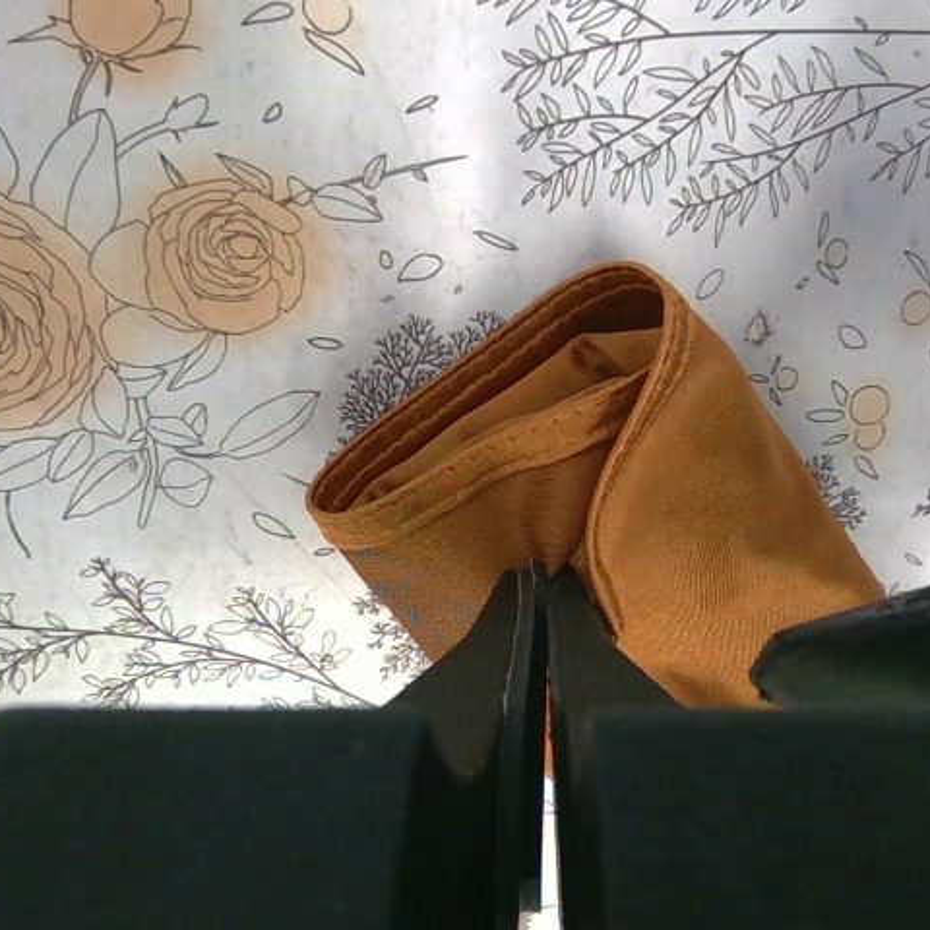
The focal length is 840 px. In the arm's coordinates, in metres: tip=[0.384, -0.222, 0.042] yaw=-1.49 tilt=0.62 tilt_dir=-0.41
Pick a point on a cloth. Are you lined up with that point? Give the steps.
Cloth: at (593, 454)
Going straight down, the gripper lands at: (498, 519)
Error right in the image ≈ 0.008 m
Error up in the image ≈ 0.023 m
Image right, in the arm's axes = (cos(yaw), sin(yaw)) = (cos(-1.49), sin(-1.49)) = (0.081, -0.997)
Image up, in the arm's axes = (-sin(yaw), cos(yaw)) = (0.997, 0.081)
Move = error right × image right + error up × image up = 0.008 × (0.081, -0.997) + 0.023 × (0.997, 0.081) = (0.024, -0.006) m
Goal = tip + move = (0.384, -0.222) + (0.024, -0.006) = (0.408, -0.228) m
Distance to move = √(0.024² + (-0.006)²) = 0.025 m
Lined up (within 0.02 m)? 0.025 ≥ 0.02, so no
